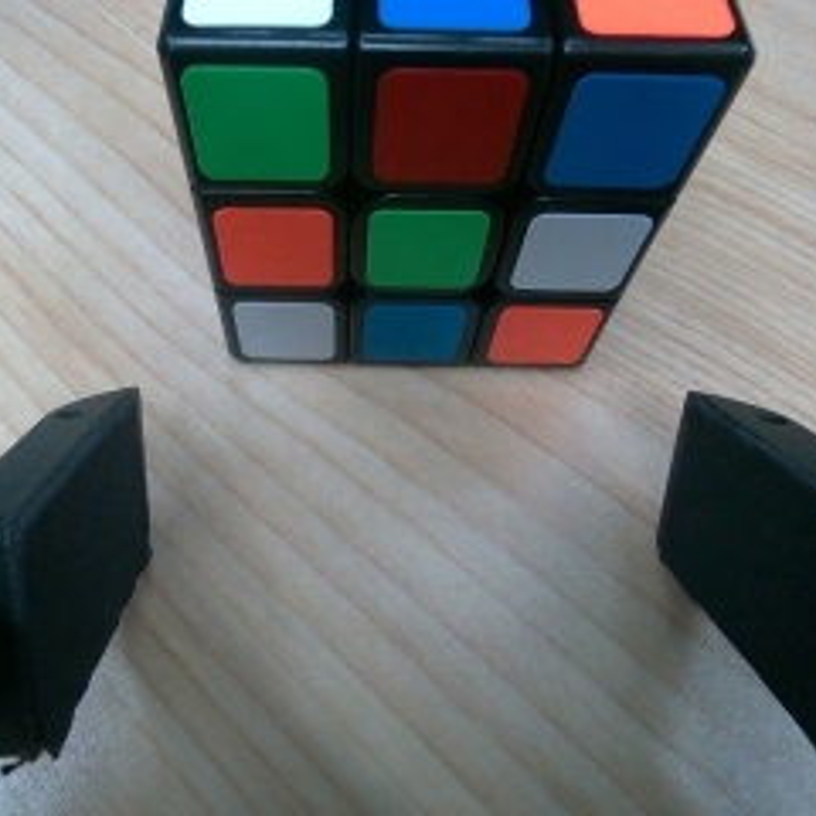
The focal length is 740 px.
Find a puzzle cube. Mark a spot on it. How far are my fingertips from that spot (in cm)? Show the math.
Where the fingertips would meet: at (390, 450), depth ≈ 11.2 cm
Puzzle cube: at (440, 147), depth ≈ 7.0 cm
Forward = object depth − fingertip depth = 7.0 − 11.2 = -4.2 cm
Right of the fingertips ≈ 0.1 cm
Down from the fingertips ≈ -3.1 cm
Distance = √(forward² + right² + down²) = √((-4.2)² + 0.1² + (-3.1)²) = 5.2 cm
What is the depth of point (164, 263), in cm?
12.7
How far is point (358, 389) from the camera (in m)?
0.115
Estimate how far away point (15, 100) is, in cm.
14.7
